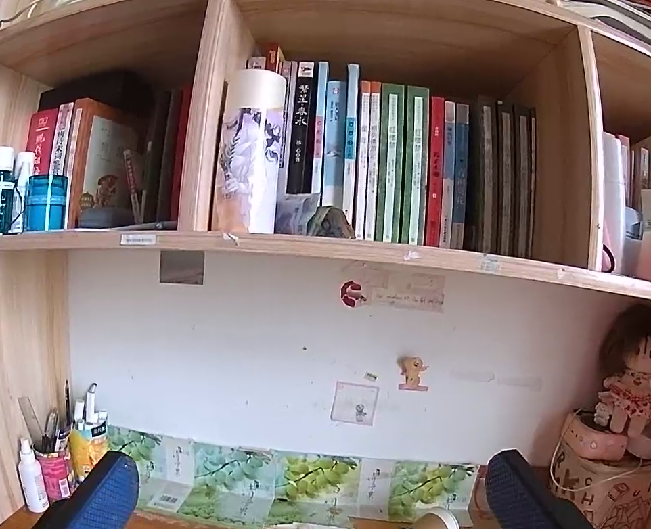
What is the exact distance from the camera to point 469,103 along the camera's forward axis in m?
0.500

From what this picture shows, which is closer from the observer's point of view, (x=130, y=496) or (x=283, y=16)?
(x=130, y=496)

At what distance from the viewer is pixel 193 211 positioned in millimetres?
368

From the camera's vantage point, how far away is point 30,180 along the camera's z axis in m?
0.468

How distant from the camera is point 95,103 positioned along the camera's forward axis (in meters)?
0.537

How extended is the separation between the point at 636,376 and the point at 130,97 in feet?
3.118

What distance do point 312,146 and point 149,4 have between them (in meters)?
0.268

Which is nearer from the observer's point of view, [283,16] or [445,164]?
[283,16]

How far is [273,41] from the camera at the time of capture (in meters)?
0.500

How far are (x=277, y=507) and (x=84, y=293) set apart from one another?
53.0cm

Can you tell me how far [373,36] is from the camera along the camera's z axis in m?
0.471

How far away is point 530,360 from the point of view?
63.8 cm

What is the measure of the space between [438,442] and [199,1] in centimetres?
73.5

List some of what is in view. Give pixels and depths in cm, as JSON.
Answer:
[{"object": "bookshelf", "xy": [375, 248], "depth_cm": 35.2}, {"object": "printed box", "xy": [617, 477], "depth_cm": 48.3}]

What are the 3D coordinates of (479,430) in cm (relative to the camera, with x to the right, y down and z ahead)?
(27.1, 27.8, 64.3)

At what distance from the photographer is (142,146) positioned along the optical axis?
2.130 feet

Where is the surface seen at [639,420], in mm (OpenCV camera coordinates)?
(534, 231, 515)

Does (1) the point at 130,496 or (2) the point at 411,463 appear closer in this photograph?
(1) the point at 130,496
